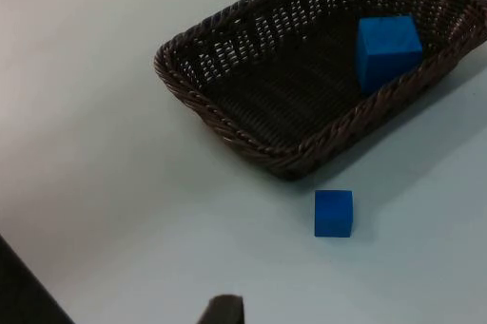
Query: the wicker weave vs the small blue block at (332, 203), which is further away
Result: The wicker weave is the more distant one.
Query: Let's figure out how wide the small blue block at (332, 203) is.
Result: I'd estimate 2.8 cm.
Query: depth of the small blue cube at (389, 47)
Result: 51.7 cm, roughly.
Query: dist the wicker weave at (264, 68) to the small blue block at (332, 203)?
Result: My estimate is 19.9 cm.
